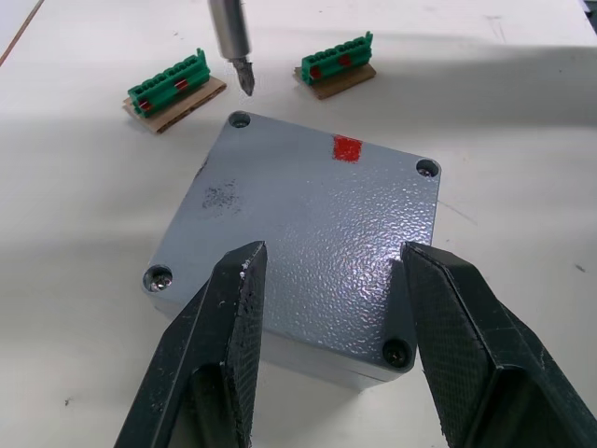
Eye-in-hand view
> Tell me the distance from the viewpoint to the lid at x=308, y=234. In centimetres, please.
The depth of the lid at x=308, y=234 is 10.8 cm.
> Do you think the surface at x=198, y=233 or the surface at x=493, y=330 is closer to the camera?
Comparing how far the surface at x=198, y=233 and the surface at x=493, y=330 are from the camera, the nearer is the surface at x=493, y=330.
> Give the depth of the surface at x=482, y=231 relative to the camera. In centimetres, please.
Relative to the camera, the surface at x=482, y=231 sits at a depth of 17.7 cm.
